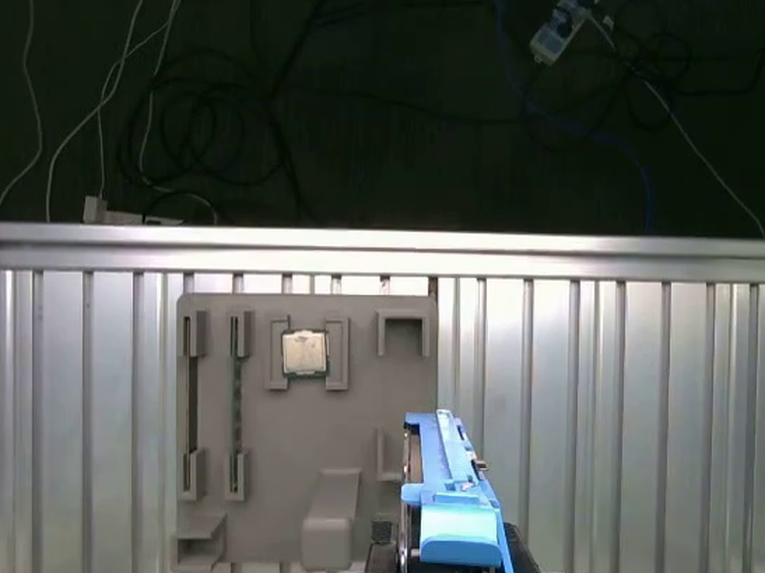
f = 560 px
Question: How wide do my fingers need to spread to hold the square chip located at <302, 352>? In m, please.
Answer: approx. 0.034 meters

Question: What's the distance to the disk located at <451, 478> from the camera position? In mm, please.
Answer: approx. 153 millimeters

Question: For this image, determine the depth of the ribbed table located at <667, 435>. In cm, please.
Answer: approx. 47.4 centimeters

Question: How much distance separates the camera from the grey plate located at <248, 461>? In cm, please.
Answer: approx. 43.7 centimeters

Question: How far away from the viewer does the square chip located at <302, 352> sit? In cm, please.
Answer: approx. 43.4 centimeters

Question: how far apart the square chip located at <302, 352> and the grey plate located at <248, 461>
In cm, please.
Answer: approx. 9.7 centimeters

